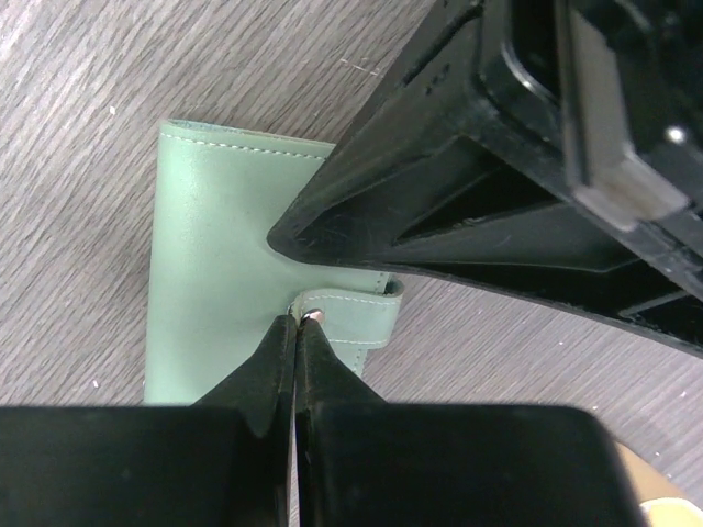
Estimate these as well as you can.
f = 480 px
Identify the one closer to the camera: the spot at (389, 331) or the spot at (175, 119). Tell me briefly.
Should be the spot at (175, 119).
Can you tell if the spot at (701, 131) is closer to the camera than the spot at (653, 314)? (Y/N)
Y
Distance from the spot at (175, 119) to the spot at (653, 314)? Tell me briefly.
12.4 centimetres
